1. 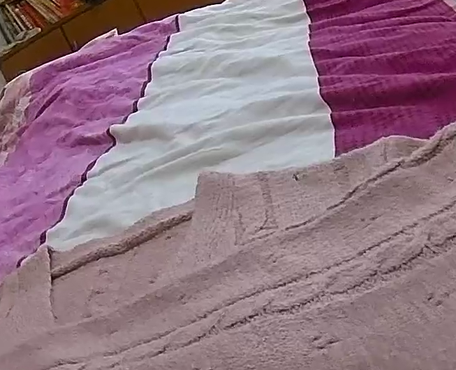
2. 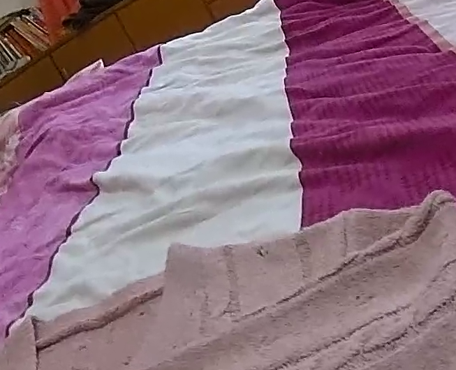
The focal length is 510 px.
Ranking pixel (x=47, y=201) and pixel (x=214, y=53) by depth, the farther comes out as pixel (x=214, y=53).
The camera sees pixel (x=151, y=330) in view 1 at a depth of 25.2 cm.
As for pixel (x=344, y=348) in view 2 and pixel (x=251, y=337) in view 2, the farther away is pixel (x=251, y=337) in view 2.
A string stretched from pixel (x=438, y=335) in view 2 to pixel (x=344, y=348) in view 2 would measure 4.2 cm.
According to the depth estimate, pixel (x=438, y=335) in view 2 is 18.5 cm from the camera.
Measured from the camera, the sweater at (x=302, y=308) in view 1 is 21.2 cm away.
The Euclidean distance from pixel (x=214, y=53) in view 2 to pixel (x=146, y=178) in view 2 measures 44.5 cm.
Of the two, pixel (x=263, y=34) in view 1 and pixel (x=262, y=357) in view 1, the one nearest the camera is pixel (x=262, y=357) in view 1.
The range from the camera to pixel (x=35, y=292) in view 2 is 49.5 cm.
